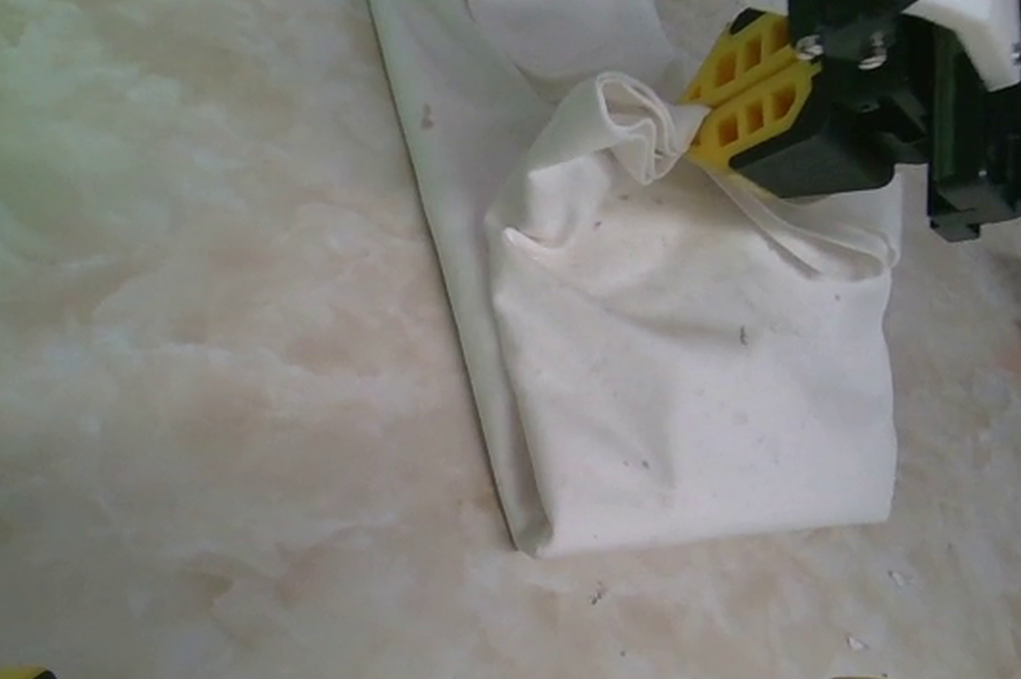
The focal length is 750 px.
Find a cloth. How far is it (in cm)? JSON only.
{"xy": [670, 330], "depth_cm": 28.1}
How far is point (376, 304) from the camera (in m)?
0.272
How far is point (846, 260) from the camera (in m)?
0.305
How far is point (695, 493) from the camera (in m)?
0.267
